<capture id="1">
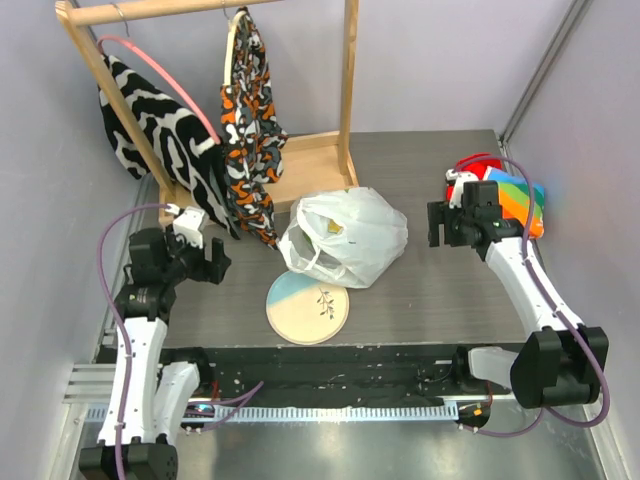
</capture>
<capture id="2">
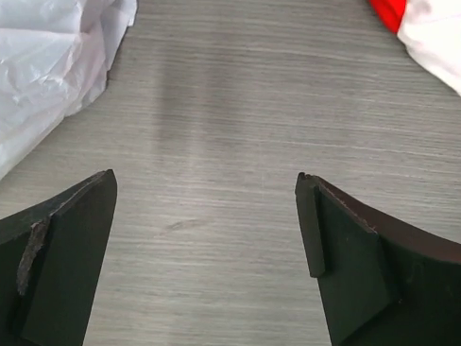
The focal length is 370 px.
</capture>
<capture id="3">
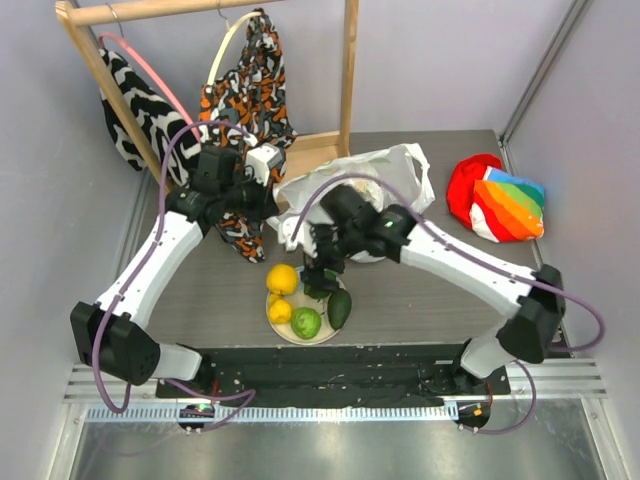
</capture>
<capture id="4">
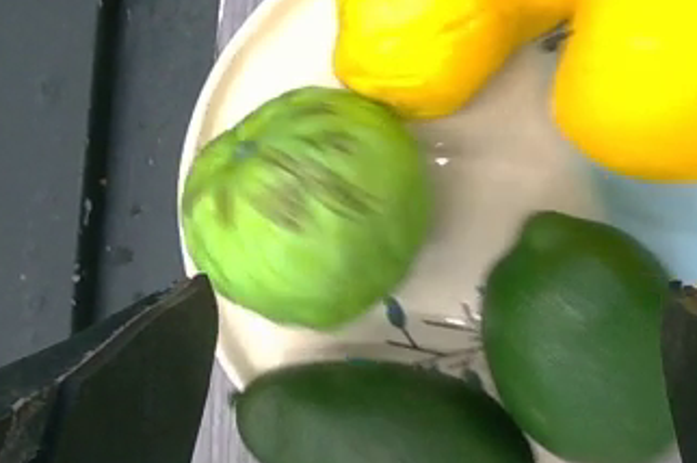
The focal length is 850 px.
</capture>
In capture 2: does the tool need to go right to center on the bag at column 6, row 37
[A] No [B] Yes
A
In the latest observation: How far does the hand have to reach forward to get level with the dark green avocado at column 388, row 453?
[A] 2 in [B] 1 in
B
